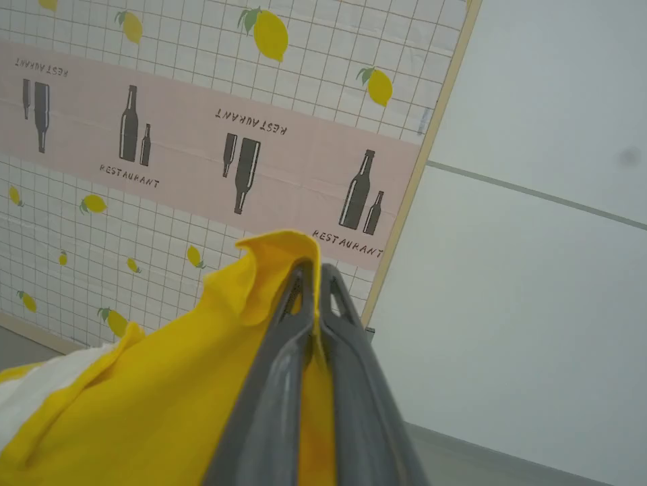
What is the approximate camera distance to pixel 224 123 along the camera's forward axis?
76.5 cm

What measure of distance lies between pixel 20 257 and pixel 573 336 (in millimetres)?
1655

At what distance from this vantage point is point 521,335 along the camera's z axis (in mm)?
989

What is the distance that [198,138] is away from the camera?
78.2 cm

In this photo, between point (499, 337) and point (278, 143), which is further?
point (499, 337)

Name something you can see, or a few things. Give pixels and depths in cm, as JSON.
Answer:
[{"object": "plain pale wall", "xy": [582, 270], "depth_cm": 92.1}]

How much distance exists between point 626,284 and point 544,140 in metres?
0.458

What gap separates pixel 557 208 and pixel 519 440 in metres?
0.746

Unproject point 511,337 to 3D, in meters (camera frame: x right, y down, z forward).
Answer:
(0.549, 0.277, 0.995)

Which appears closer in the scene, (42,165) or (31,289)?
(42,165)

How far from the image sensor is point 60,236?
0.911 meters

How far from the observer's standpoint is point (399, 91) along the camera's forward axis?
69.9 cm

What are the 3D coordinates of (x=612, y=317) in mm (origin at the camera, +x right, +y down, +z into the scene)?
(803, 207, 943)

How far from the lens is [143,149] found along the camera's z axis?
2.650 ft

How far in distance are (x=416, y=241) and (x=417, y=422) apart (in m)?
0.613

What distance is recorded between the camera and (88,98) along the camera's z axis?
792mm

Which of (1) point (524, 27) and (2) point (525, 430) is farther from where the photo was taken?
(2) point (525, 430)

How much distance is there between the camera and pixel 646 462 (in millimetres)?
1042
